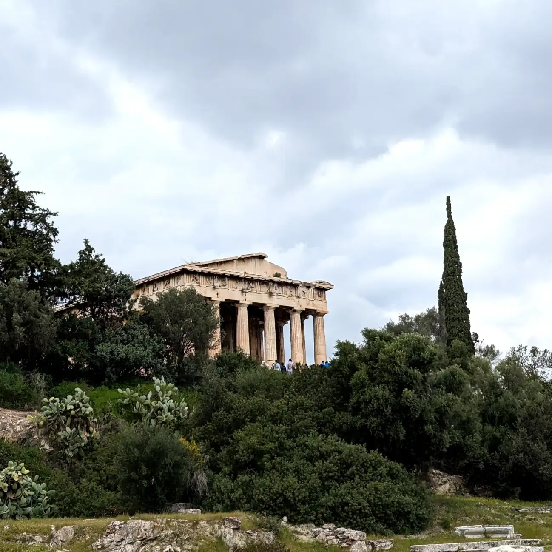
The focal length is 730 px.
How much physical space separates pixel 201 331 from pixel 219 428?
37.6 ft

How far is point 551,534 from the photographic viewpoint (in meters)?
19.7

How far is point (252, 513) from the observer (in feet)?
62.6

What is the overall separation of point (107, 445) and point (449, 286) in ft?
80.5

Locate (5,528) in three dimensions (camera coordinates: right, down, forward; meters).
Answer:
(-6.21, 5.80, 16.88)

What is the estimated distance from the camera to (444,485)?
87.1ft

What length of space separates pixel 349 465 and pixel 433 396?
151 inches

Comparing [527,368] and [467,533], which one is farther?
[527,368]

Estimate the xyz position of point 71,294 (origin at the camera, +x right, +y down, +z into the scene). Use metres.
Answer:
(-9.01, 0.81, 32.34)

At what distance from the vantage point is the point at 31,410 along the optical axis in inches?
1030

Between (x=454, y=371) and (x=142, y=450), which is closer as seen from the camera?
(x=142, y=450)

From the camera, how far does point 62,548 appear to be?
1634cm

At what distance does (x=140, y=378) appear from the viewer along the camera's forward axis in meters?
31.9

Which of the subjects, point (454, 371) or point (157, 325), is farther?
point (157, 325)

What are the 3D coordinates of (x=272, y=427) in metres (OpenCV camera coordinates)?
(-0.11, 4.58, 22.19)

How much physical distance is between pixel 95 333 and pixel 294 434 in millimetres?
13134

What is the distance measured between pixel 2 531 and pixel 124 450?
13.7ft

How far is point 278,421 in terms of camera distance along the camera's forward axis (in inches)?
899

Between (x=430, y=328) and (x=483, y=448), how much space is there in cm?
2379

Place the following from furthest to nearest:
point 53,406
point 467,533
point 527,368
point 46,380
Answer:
1. point 527,368
2. point 46,380
3. point 53,406
4. point 467,533

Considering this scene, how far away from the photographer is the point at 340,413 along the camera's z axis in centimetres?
2328

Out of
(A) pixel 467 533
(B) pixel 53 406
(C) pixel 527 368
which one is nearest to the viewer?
(A) pixel 467 533

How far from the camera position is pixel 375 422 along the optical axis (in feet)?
72.7
